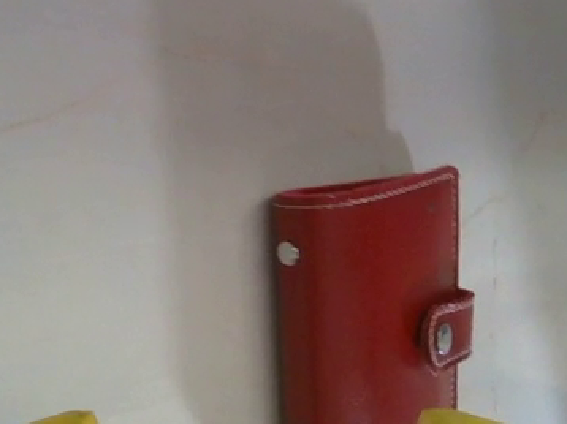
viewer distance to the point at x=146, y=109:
14.9 centimetres
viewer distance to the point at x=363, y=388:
18.0 centimetres
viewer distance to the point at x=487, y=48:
24.2 centimetres
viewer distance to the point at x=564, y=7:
27.8 centimetres
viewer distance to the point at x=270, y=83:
17.4 centimetres
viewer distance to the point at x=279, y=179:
17.9 centimetres
